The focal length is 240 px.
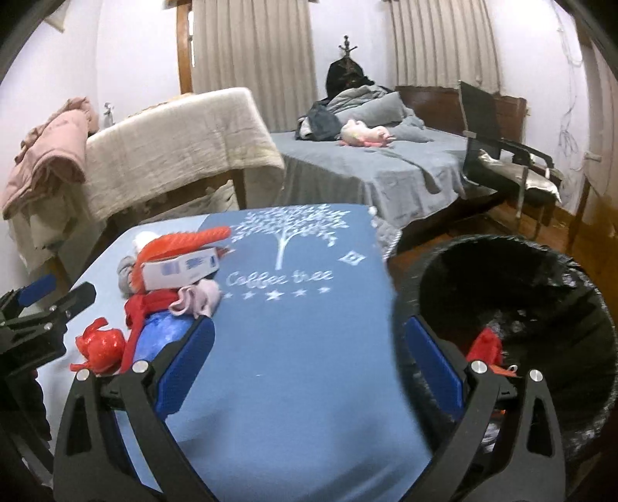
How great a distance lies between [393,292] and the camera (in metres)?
0.260

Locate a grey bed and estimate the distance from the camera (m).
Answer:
[378, 162], 0.900 m

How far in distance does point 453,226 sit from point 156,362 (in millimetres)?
1556

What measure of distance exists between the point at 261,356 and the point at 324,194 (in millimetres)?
924

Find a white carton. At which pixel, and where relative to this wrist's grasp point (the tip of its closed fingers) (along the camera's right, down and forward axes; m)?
[180,268], offset (-0.129, -0.022, 0.078)

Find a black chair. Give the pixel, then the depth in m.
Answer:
(501, 154), 1.137 m

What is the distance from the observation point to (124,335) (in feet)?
0.695

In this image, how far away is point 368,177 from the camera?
80.9cm

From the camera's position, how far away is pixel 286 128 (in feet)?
8.484

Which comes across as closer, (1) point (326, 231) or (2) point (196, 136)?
(1) point (326, 231)

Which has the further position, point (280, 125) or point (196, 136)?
point (280, 125)

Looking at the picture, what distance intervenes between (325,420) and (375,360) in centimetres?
6.8

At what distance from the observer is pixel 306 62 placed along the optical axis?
2.216m

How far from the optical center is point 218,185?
2282mm

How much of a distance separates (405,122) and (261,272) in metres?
1.688

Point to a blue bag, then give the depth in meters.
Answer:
(162,332), 0.181 meters

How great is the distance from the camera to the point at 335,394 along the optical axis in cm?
16.2

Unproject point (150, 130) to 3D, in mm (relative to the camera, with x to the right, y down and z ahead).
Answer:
(-472, -361, 512)

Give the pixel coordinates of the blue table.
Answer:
[301, 347]

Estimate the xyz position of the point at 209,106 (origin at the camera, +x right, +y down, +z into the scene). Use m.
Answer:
(-0.306, -0.442, 0.566)

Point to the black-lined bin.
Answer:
(514, 308)

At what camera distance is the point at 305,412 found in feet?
0.498
